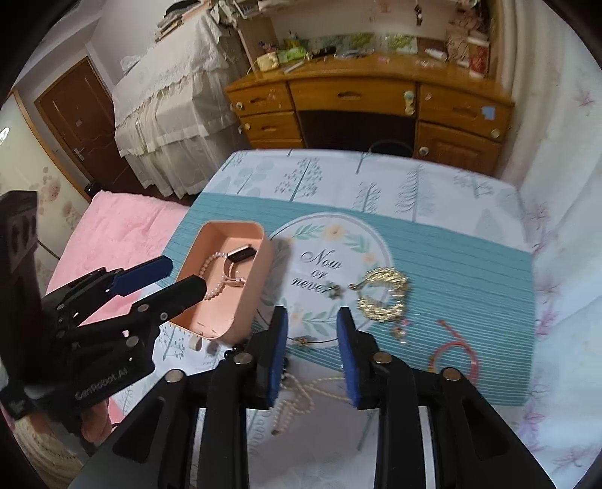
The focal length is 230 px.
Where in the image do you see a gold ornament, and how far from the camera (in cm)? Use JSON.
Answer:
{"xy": [383, 293], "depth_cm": 27.9}

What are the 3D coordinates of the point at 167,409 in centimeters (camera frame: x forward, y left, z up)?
(4.9, 4.4, -4.6)

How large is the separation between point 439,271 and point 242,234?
0.991ft

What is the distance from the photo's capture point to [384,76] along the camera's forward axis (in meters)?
0.558

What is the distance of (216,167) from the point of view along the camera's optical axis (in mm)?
1189

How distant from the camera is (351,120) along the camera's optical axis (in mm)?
778

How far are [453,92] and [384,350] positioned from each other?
0.782 meters

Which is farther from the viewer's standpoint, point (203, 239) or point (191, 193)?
point (191, 193)

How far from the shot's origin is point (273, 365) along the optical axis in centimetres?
7.8

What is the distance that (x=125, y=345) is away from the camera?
0.236 ft

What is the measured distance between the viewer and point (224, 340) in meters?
0.257

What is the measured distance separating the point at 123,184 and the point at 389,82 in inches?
125.90

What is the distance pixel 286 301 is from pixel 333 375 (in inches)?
4.55

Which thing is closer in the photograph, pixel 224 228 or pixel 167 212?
pixel 224 228

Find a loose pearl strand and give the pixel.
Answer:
(297, 399)

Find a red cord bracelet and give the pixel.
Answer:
(451, 350)

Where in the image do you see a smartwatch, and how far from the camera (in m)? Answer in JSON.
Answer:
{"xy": [240, 260], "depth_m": 0.348}

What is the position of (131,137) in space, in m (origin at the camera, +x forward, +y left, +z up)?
(1.206, 1.410, 0.960)

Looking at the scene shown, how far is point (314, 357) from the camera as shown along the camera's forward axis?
258 millimetres

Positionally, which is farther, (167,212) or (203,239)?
(167,212)

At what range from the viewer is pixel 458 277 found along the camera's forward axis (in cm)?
26.4
